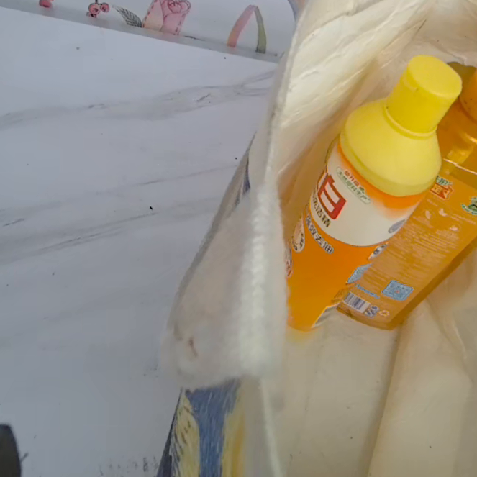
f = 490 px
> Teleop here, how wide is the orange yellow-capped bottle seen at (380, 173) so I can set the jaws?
0.050 metres
